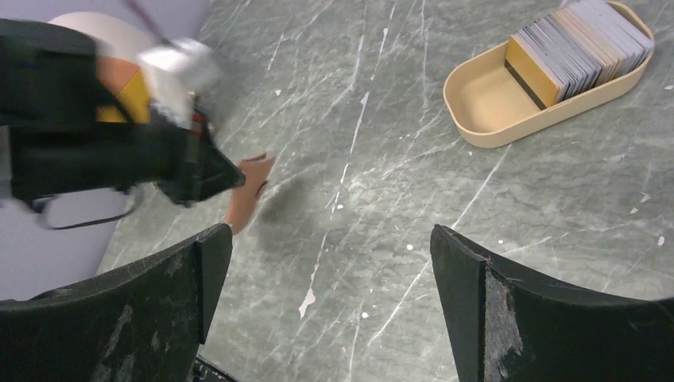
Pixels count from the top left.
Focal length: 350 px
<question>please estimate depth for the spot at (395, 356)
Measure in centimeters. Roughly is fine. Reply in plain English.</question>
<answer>The camera is separated from the spot at (395, 356) by 37 cm.</answer>
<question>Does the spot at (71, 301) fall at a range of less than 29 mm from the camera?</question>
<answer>Nope.</answer>
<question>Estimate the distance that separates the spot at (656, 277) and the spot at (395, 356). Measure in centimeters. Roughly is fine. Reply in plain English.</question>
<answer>The actual distance between the spot at (656, 277) and the spot at (395, 356) is close to 25 cm.</answer>
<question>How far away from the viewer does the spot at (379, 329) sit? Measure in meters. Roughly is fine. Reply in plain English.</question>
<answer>From the viewpoint of this photo, the spot at (379, 329) is 0.39 m away.</answer>
